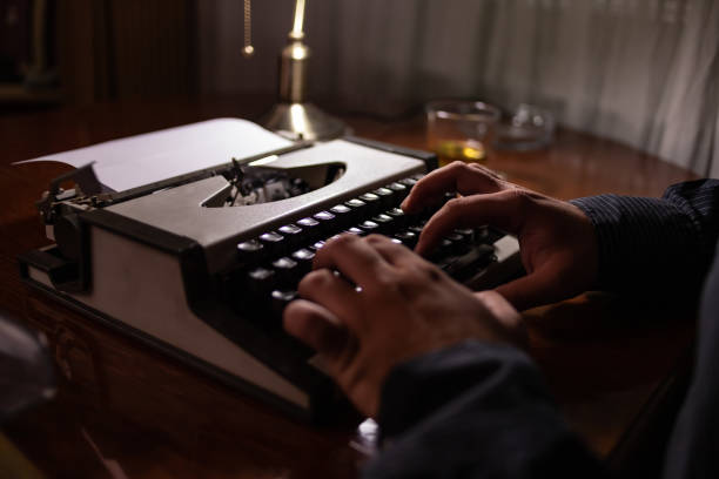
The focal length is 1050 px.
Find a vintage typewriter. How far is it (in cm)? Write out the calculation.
Pixel: (239, 254)
Edges: (27, 278), (510, 236)
Apparent size = sqrt((510 - 27)^2 + (278 - 236)^2) = 485 px
Real size: about 34.8 cm
Distance from the camera = focal length * real size / apparent size = 1050 * 34.8 / 485 = 75.3 cm
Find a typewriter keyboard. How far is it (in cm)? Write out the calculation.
Pixel: (353, 217)
Edges: (226, 281), (503, 234)
Apparent size = sqrt((503 - 226)^2 + (281 - 234)^2) = 281 px
Real size: about 20.9 cm
Distance from the camera = focal length * real size / apparent size = 1050 * 20.9 / 281 = 78.1 cm
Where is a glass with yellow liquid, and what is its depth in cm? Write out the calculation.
Pixel: (459, 129)
Edges: (427, 134), (496, 123)
Apparent size = sqrt((496 - 427)^2 + (134 - 123)^2) = 70 px
Real size: about 8.1 cm
Distance from the camera = focal length * real size / apparent size = 1050 * 8.1 / 70 = 121.5 cm
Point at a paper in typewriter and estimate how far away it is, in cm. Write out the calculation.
Pixel: (172, 152)
Edges: (24, 161), (287, 140)
Apparent size = sqrt((287 - 24)^2 + (161 - 140)^2) = 264 px
Real size: about 22.8 cm
Distance from the camera = focal length * real size / apparent size = 1050 * 22.8 / 264 = 90.7 cm
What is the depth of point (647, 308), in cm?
81.7
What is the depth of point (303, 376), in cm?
67.4
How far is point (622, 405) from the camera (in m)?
0.692
